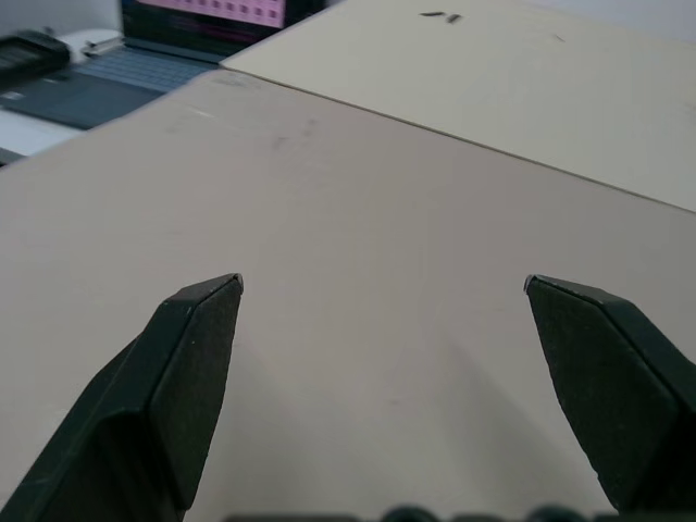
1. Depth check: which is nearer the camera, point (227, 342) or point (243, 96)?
point (227, 342)
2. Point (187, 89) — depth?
about 27.6cm
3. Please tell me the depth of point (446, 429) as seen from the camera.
about 12.4cm
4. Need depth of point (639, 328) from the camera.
about 7.0cm
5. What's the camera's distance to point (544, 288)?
about 9.4cm
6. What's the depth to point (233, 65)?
about 30.7cm
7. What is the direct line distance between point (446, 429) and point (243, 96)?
about 23.9cm
